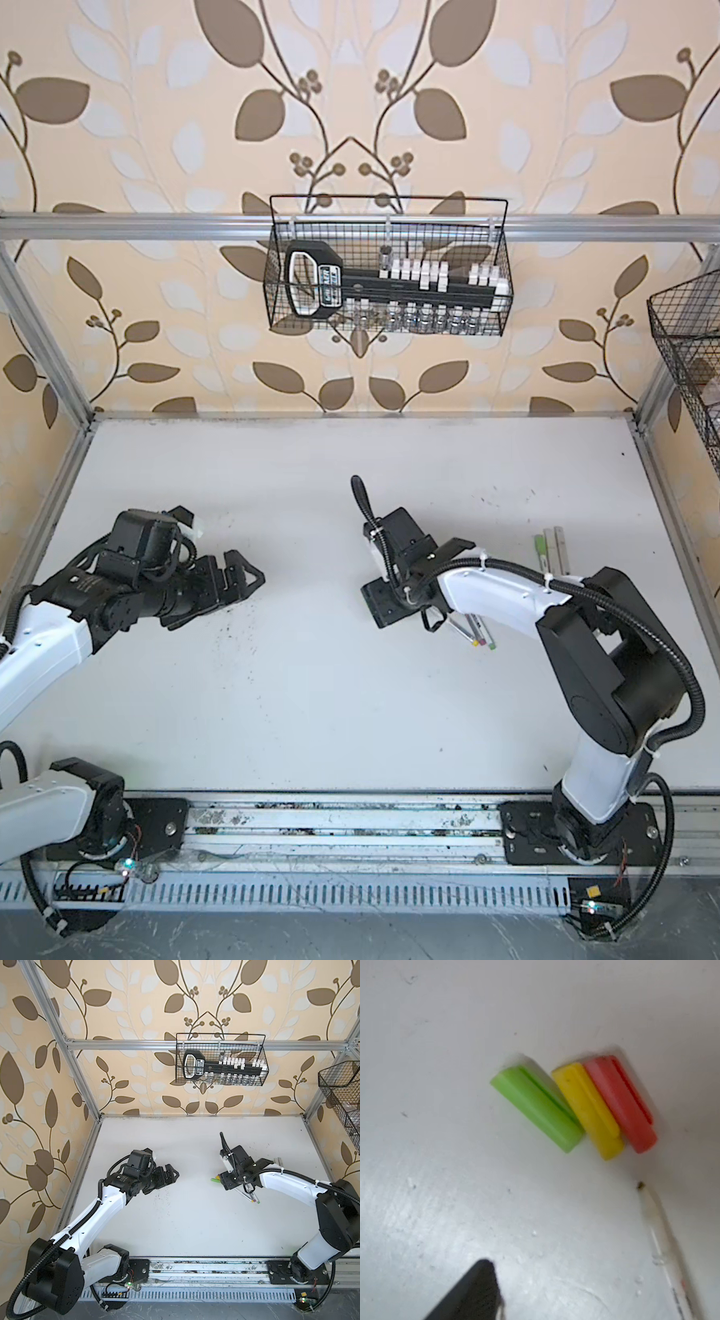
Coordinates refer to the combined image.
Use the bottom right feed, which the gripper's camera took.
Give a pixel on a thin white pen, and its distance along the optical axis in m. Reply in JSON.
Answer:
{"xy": [666, 1251], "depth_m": 0.156}

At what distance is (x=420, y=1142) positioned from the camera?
6.74 inches

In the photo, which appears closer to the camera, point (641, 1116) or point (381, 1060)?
point (641, 1116)

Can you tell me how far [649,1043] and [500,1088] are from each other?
0.07 m

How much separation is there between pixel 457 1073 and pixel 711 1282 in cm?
13.9

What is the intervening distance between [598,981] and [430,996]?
7.4cm

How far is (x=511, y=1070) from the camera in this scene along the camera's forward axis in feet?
0.50

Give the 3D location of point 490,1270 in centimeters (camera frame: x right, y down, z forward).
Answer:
(-1.1, 3.0, 10.3)

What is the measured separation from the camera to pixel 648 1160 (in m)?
0.15

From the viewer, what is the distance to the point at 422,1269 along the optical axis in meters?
0.18

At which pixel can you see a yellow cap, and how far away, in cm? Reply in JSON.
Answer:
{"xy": [589, 1110], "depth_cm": 14.5}

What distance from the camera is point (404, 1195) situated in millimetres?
176

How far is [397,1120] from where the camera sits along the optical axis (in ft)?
0.56

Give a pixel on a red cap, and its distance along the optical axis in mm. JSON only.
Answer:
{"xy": [622, 1102], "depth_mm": 142}

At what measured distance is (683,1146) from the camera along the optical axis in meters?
0.15

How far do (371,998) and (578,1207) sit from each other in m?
0.12

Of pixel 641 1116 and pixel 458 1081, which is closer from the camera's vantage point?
pixel 641 1116

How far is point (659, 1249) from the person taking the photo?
157mm

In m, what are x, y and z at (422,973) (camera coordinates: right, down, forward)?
(-0.050, -0.069, 0.161)

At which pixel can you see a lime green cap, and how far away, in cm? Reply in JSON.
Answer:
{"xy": [538, 1108], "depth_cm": 15.1}
